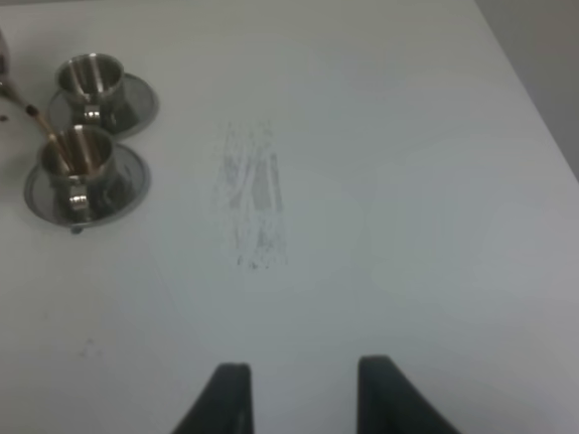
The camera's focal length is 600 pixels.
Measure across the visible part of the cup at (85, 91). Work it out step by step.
Actual size ≈ 5.0 cm
Opposite edges: (62, 92), (124, 90)
Apparent size = sqrt((124 - 62)^2 + (92 - 90)^2) = 62 px
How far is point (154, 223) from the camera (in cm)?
47.2
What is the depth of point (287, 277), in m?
0.439
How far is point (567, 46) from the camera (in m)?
0.549
